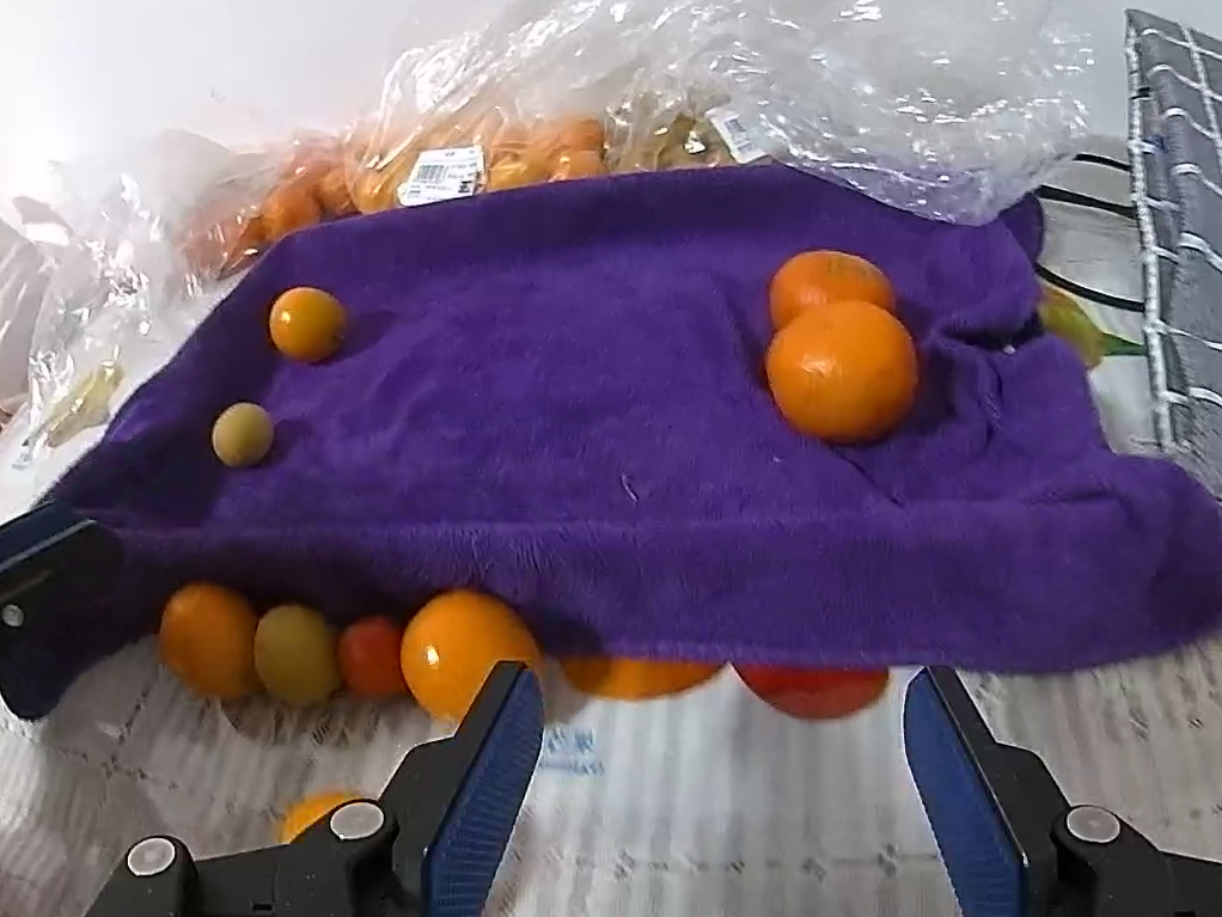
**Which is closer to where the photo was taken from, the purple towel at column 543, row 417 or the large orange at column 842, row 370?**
the large orange

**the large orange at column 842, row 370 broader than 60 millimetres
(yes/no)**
no

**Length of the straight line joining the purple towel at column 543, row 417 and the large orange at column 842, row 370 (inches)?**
4.0 inches

